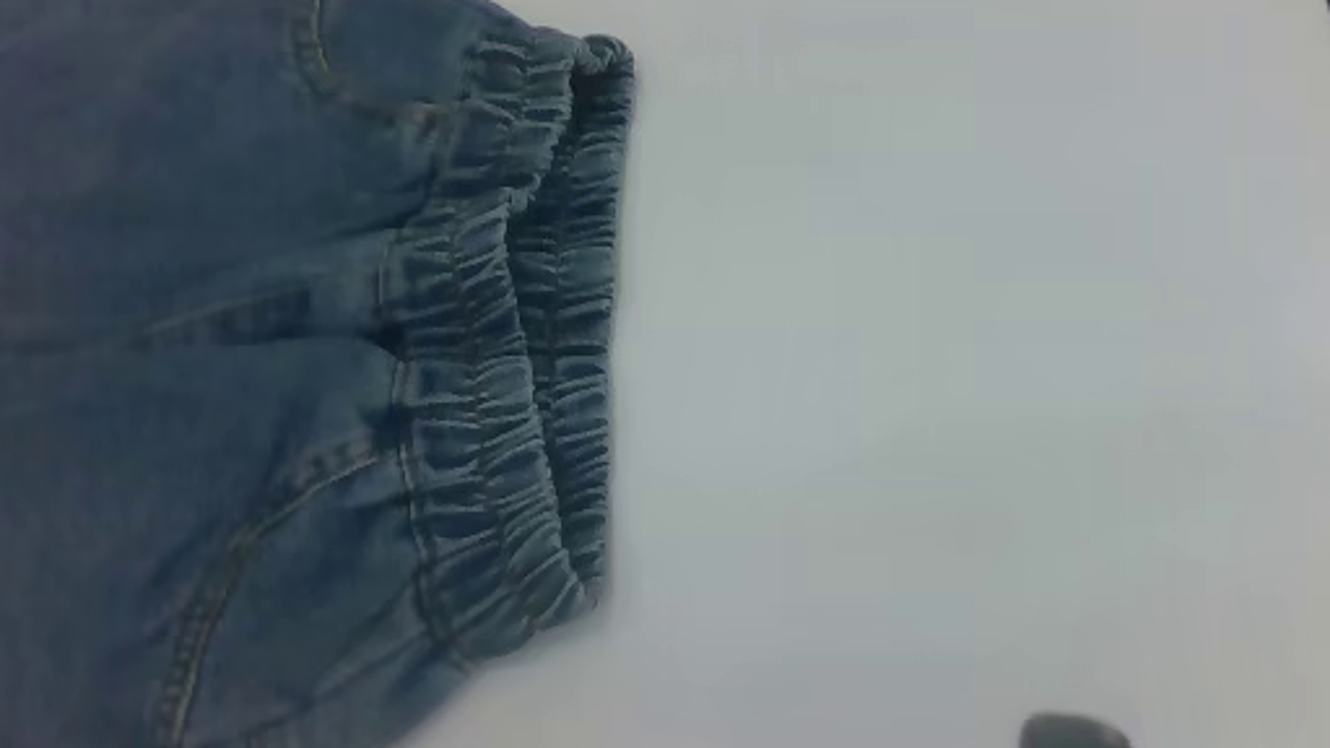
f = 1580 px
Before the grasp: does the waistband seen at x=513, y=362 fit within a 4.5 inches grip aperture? Yes.
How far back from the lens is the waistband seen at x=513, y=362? 19.5 inches.
